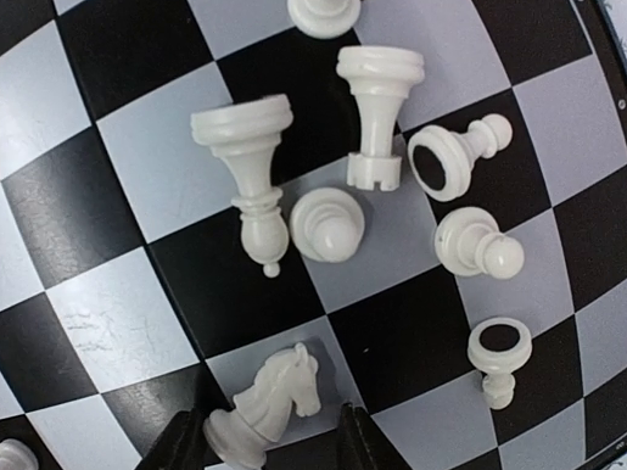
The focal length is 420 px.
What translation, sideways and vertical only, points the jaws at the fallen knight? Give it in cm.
0.0 centimeters to the left, then 1.2 centimeters up.
